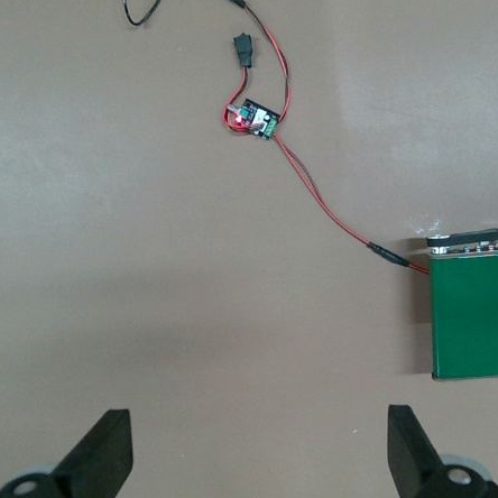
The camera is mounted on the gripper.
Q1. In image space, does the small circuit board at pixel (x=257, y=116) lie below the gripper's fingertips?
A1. no

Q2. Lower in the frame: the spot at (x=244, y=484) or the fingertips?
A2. the spot at (x=244, y=484)

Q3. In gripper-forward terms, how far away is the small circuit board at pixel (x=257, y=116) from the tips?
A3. 15.8 inches

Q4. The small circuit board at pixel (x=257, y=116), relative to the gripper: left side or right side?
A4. left

